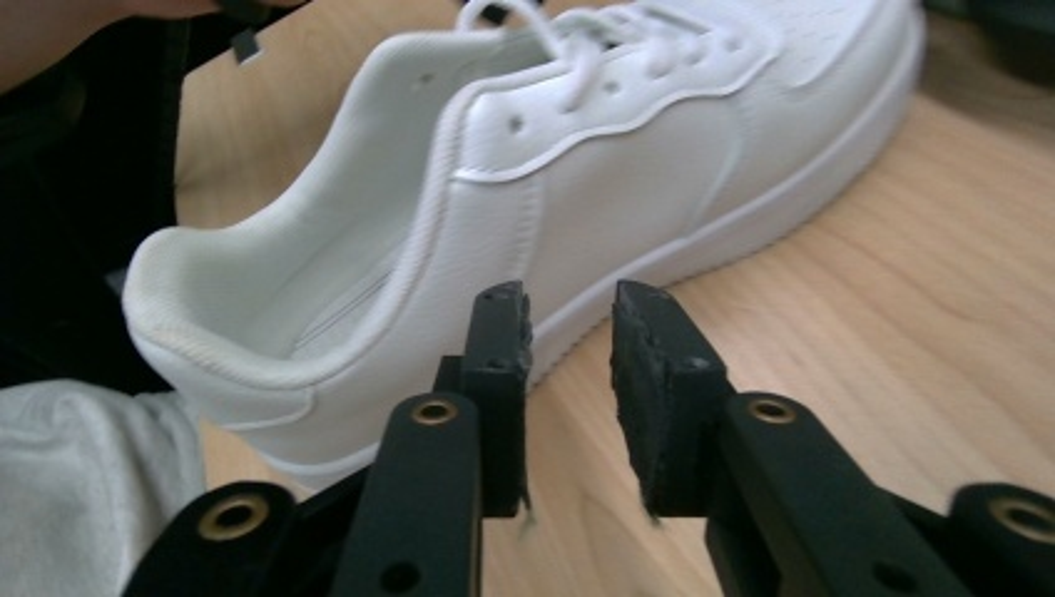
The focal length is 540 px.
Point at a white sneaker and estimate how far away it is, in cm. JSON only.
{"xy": [583, 150], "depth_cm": 13.1}
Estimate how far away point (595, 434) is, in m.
0.18
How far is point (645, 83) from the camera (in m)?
0.14
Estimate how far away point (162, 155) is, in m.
0.33
